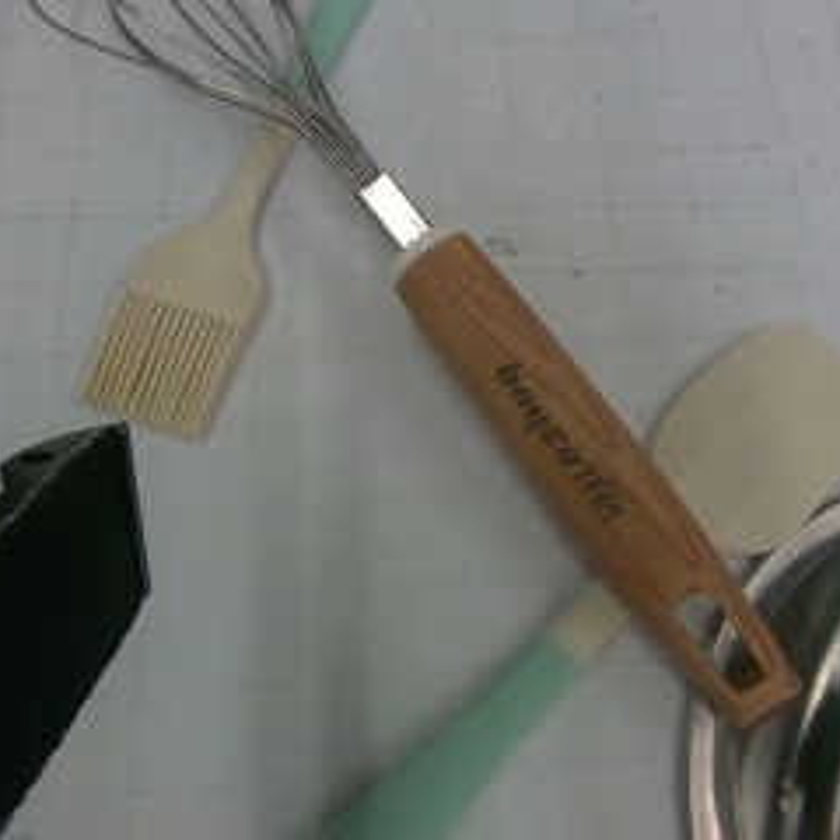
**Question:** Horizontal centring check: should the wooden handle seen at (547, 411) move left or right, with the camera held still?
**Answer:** Left

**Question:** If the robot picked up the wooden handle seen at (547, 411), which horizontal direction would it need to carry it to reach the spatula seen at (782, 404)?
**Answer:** Right

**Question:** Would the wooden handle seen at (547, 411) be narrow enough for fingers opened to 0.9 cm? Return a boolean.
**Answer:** False

